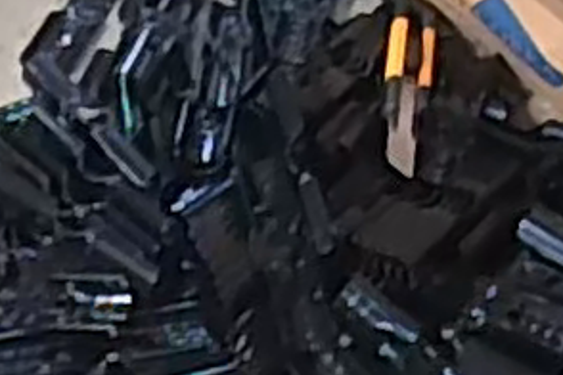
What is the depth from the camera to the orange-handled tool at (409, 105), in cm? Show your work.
Edge pixels: (414, 22), (395, 172)
Real size across the line of sight: about 10.0 cm
Apparent size = sqrt((414 - 395)^2 + (172 - 22)^2) = 151 px
Focal length: about 1340 px
Distance from the camera = focal length * real size / apparent size = 1340 * 10.0 / 151 = 88.7 cm
